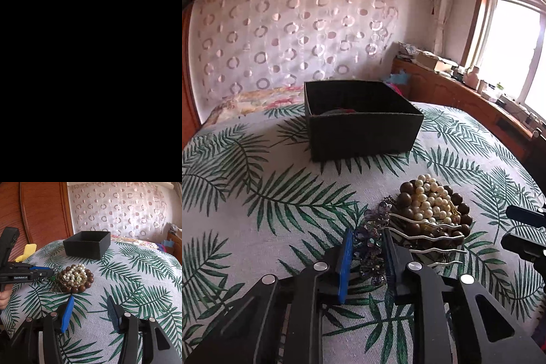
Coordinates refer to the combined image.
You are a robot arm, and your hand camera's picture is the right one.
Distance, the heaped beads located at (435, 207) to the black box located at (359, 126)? 4.2 inches
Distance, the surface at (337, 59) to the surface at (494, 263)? 85.0 inches
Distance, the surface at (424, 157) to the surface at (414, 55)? 80.2 inches
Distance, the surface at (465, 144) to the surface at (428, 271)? 11.0 inches
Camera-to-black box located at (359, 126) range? 6.5 inches
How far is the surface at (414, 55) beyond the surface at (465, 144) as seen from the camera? 50.3 inches
